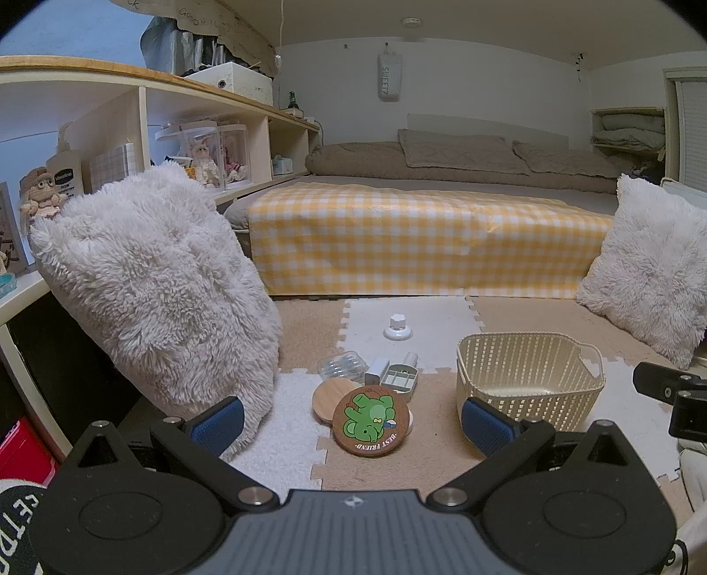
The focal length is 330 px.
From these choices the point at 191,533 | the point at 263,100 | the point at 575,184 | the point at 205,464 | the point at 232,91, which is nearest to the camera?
the point at 191,533

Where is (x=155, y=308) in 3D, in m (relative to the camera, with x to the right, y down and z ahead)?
(-0.202, -0.015, 0.297)

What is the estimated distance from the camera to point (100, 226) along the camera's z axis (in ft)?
0.834

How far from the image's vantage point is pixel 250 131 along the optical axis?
3.245ft

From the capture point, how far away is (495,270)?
2.417ft

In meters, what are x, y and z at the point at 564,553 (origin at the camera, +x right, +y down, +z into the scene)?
(0.036, 0.039, 0.037)

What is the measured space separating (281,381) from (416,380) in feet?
0.710

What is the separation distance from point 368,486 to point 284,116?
1387 millimetres

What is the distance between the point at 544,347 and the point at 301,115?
1.527 meters

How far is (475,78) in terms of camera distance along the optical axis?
1.622m

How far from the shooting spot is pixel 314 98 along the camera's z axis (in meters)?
1.778

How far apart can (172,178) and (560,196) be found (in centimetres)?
185.9

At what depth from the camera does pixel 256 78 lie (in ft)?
2.766

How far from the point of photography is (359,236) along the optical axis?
0.718 m

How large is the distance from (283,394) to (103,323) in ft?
0.985

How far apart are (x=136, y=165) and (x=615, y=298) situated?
1.023m

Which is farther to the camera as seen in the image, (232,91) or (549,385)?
(232,91)

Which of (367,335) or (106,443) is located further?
(367,335)

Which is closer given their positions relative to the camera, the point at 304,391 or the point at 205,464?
the point at 205,464

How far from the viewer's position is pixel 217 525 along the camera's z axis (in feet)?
0.158

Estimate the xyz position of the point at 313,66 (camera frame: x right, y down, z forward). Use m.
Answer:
(-0.249, -1.685, 1.670)

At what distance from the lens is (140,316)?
0.281m

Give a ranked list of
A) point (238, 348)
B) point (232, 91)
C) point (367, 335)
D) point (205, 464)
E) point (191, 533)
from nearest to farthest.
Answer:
point (191, 533)
point (205, 464)
point (238, 348)
point (367, 335)
point (232, 91)
